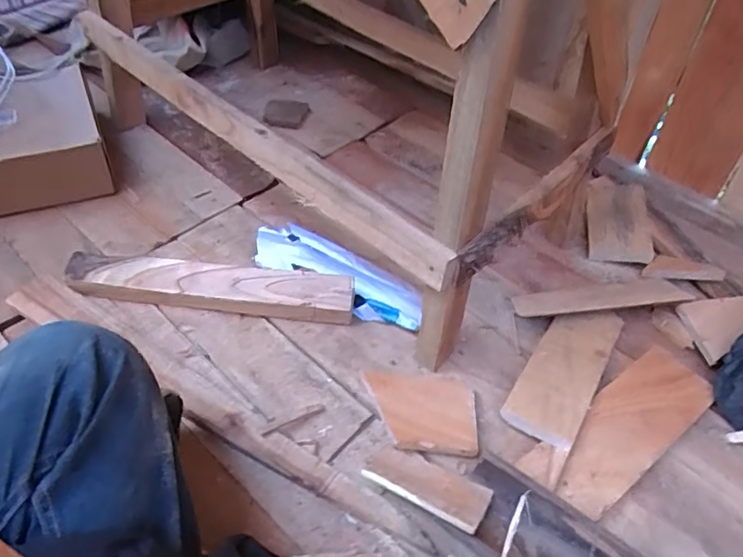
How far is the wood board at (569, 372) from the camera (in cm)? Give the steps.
Opposite edges: (598, 312), (541, 441)
Actual size: about 18.0 cm
Size in the image = sqrt((598 - 541)^2 + (441 - 312)^2) = 141 px
Focal length: about 550 px
Depth = focal length * actual size / size in the image = 550 * 18.0 / 141 = 70.2 cm
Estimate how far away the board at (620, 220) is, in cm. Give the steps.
Opposite edges: (604, 177), (604, 261)
Actual size: about 13.8 cm
Size in the image = 261 - 177 = 84 px
Depth = focal length * actual size / size in the image = 550 * 13.8 / 84 = 90.4 cm
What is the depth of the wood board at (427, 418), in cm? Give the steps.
Opposite edges: (367, 390), (475, 403)
Actual size: about 13.0 cm
Size in the image = sqrt((475 - 367)^2 + (403 - 390)^2) = 109 px
Depth = focal length * actual size / size in the image = 550 * 13.0 / 109 = 65.6 cm
